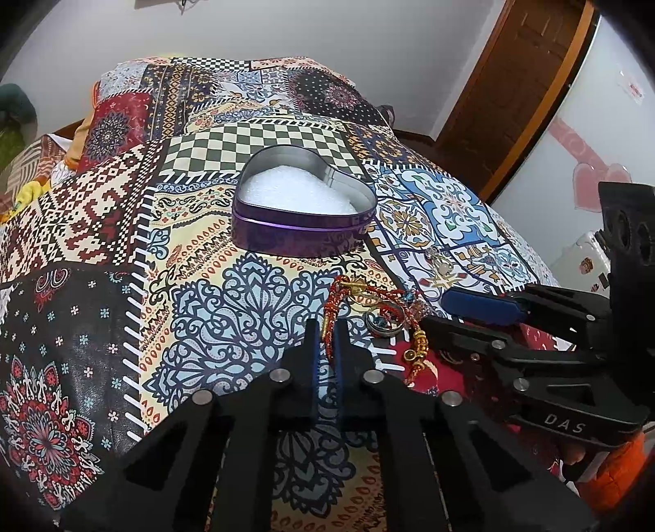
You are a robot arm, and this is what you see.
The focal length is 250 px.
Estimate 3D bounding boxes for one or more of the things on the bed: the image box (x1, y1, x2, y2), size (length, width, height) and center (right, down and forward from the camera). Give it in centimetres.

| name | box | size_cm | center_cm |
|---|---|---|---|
| purple heart-shaped tin | [232, 145, 377, 257] | [9.9, 9.5, 2.8] | [-1.7, -5.3, 17.9] |

